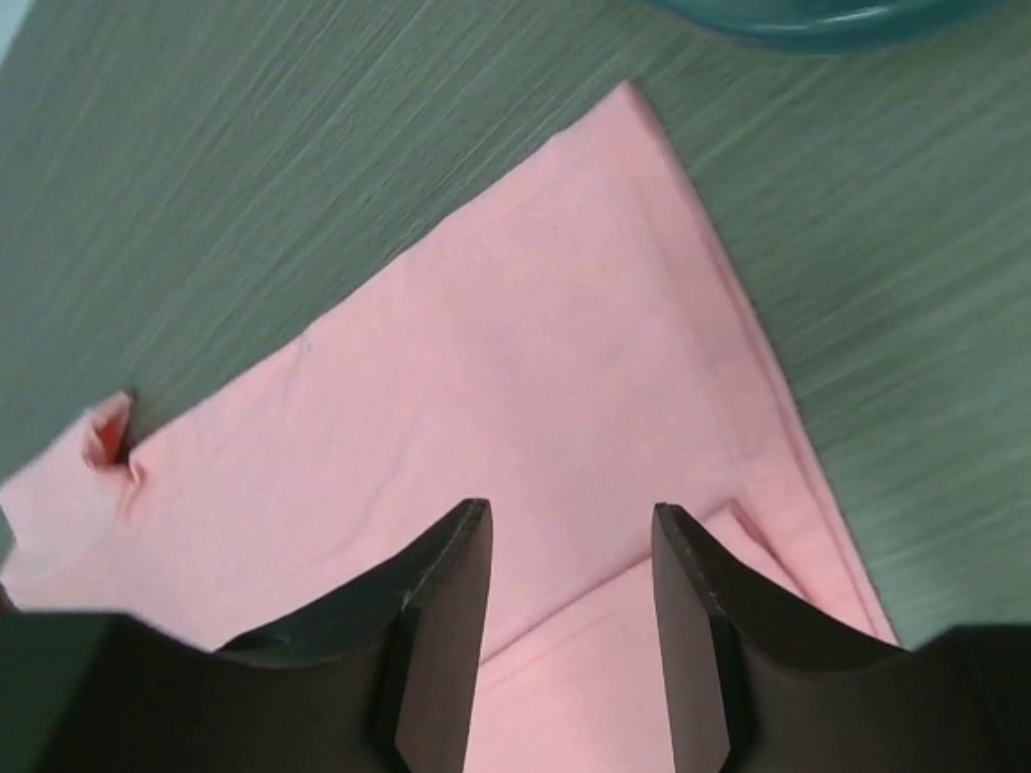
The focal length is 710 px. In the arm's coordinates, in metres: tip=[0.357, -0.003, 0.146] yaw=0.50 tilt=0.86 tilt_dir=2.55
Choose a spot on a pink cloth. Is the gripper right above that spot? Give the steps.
Pink cloth: pixel (560, 360)
Going straight down, the gripper lands at: (736, 439)
Offset right in the image ≈ -0.074 m
Offset up in the image ≈ 0.028 m
Image right, in the arm's axes = (cos(yaw), sin(yaw)) = (cos(0.50), sin(0.50)) = (0.878, 0.479)
Image up, in the arm's axes = (-sin(yaw), cos(yaw)) = (-0.479, 0.878)
Move = offset right × image right + offset up × image up = -0.074 × (0.878, 0.479) + 0.028 × (-0.479, 0.878) = (-0.078, -0.011) m
Goal = tip + move = (0.357, -0.003) + (-0.078, -0.011) = (0.279, -0.014) m
Length of the move = √((-0.078)² + (-0.011)²) = 0.079 m
Lined up (within 0.02 m)? 0.079 ≥ 0.02, so no
